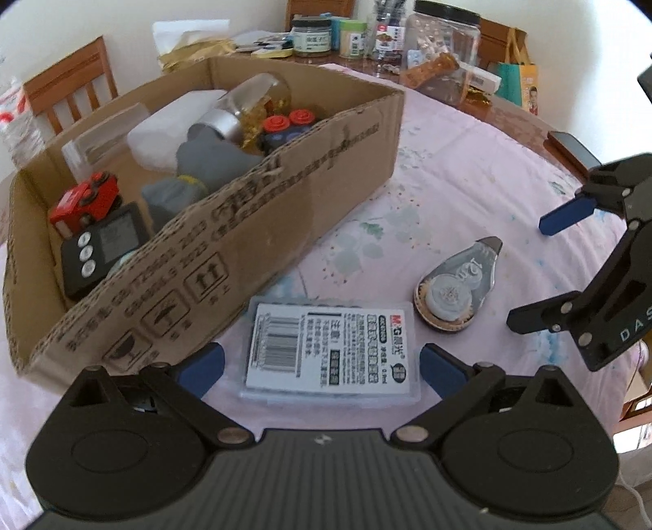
Operator: distance from camera to pixel 324,411? Round it.
Robot: About 13 centimetres
Operator: Pixel 66,236 is how far from the camera? Round it.
Robot: About 17 centimetres
Operator: Looking at this photo, is pixel 410,367 farther from the camera than pixel 74,221? (yes/no)
Robot: No
Operator: In terms of distance from the camera, by what margin does pixel 351,27 exceed pixel 195,124? Round it.
Robot: About 22 centimetres
Operator: Estimate how far pixel 410,367 lies from pixel 324,411 in the physical scene. Round it.
Robot: About 5 centimetres
Operator: Estimate the distance that separates pixel 74,221 and pixel 161,131. Round it.
Robot: About 9 centimetres
Operator: What's the camera's distance to pixel 161,131? Round it.
Robot: About 19 centimetres
